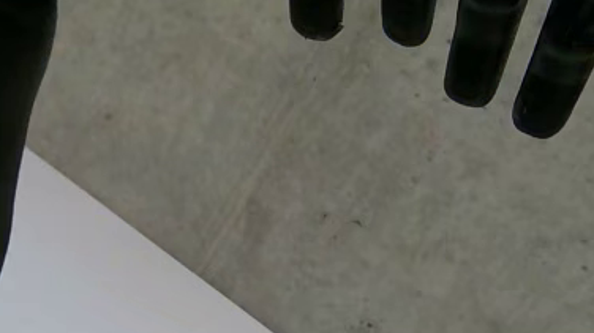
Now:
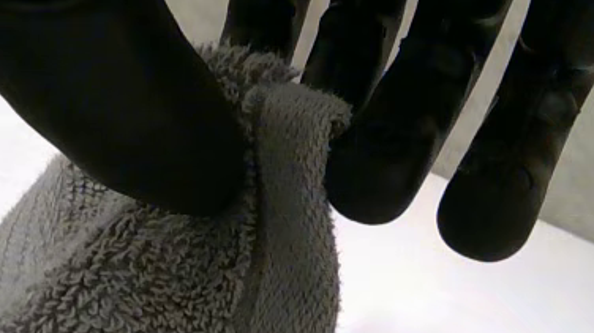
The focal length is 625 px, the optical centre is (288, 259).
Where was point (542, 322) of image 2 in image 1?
out of view
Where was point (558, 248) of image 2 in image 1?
out of view
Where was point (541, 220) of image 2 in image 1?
out of view
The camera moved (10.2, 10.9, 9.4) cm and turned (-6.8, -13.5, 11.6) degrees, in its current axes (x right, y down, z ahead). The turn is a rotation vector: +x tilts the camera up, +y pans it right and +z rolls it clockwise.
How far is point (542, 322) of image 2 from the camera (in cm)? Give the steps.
In image 1: out of view, so can't triangulate
Depth ≈ 39.2 cm
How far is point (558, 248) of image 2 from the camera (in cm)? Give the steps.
In image 1: out of view, so can't triangulate
Depth ≈ 51.7 cm
